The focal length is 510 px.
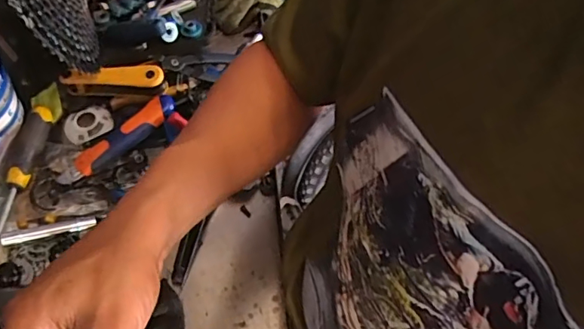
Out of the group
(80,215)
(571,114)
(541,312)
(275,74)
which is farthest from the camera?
(80,215)

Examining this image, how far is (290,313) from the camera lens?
1.629ft

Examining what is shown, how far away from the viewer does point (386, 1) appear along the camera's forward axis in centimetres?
28.1

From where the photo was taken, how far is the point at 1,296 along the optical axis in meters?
0.517

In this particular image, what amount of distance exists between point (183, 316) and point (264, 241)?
129 millimetres

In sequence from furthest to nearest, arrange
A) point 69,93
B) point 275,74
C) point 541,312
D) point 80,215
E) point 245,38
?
point 245,38, point 69,93, point 80,215, point 275,74, point 541,312

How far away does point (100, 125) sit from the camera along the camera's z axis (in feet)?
2.118

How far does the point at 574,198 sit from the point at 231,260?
0.419m

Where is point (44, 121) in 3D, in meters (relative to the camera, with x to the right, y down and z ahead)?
(-0.316, -0.056, 0.612)

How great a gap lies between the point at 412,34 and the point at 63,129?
52.2 cm

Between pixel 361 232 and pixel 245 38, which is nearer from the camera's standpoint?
pixel 361 232

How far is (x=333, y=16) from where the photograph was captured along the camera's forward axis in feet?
1.128

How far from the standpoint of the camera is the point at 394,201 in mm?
291

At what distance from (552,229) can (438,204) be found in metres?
0.054

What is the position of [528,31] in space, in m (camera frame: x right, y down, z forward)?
(0.086, -0.049, 0.208)

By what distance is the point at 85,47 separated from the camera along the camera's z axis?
0.584 m

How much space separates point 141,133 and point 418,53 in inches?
16.81

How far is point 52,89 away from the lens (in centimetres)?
63.0

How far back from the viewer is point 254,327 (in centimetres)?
53.5

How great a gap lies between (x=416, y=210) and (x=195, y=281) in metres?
0.346

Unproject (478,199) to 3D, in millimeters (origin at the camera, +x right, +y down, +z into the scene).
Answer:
(81, 16, 240)

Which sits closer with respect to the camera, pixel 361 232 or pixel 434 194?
pixel 434 194

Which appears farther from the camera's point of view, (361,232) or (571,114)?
(361,232)
